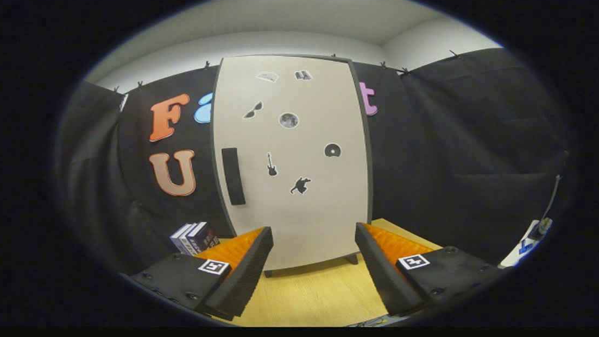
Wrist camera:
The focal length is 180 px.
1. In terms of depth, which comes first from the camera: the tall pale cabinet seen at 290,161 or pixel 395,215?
The tall pale cabinet seen at 290,161
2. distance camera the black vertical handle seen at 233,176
About 371 mm
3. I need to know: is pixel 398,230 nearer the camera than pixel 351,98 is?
No
